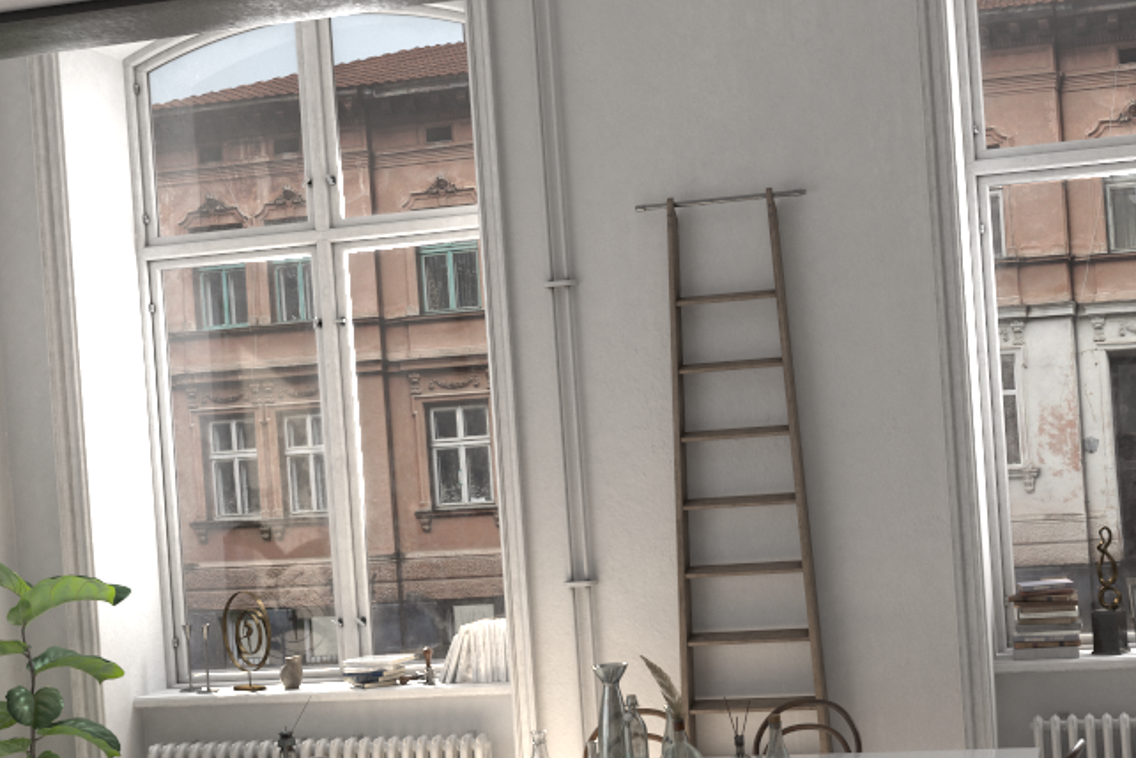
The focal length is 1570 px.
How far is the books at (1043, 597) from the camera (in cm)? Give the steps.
Edges: (1008, 597), (1077, 596)
Actual span ≈ 26.4 cm
Span in pixels = sqrt((1077 - 1008)^2 + (597 - 596)^2) = 69 px
Depth = focal length * actual span / span in pixels = 1570 * 26.4 / 69 = 600.7 cm
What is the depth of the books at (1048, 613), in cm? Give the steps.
Edges: (1016, 617), (1080, 612)
Actual span ≈ 24.6 cm
Span in pixels = sqrt((1080 - 1016)^2 + (617 - 612)^2) = 64 px
Depth = focal length * actual span / span in pixels = 1570 * 24.6 / 64 = 603.5 cm
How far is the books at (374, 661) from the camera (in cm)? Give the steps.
Edges: (341, 663), (416, 659)
Actual span ≈ 31.8 cm
Span in pixels = sqrt((416 - 341)^2 + (663 - 659)^2) = 75 px
Depth = focal length * actual span / span in pixels = 1570 * 31.8 / 75 = 665.7 cm
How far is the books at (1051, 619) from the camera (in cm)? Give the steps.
Edges: (1016, 619), (1080, 619)
Actual span ≈ 24.5 cm
Span in pixels = 1080 - 1016 = 64 px
Depth = focal length * actual span / span in pixels = 1570 * 24.5 / 64 = 601.0 cm
